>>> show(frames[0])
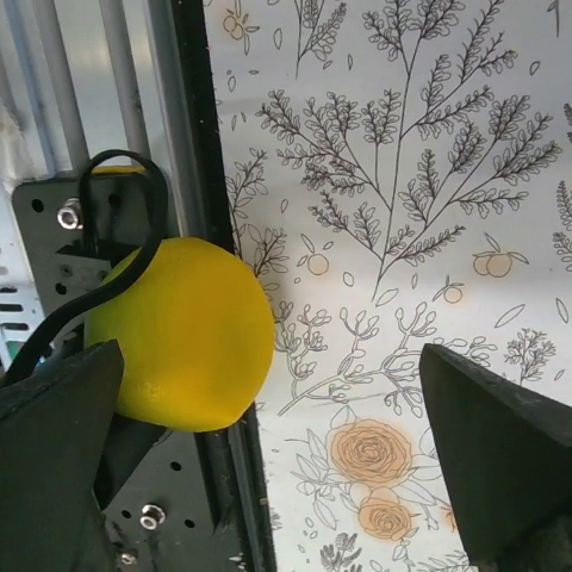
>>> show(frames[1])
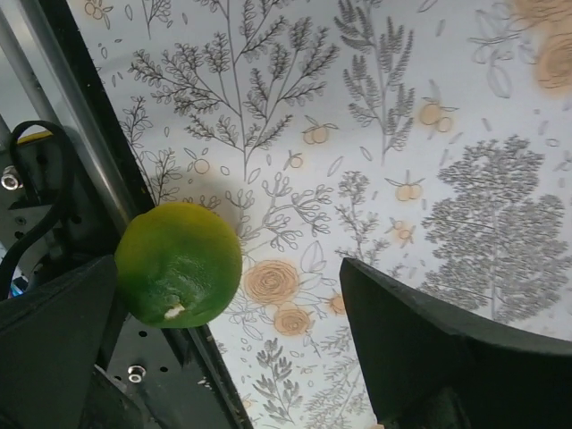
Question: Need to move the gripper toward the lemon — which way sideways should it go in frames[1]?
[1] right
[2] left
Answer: 2

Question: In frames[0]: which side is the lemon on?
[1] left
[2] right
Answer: 1

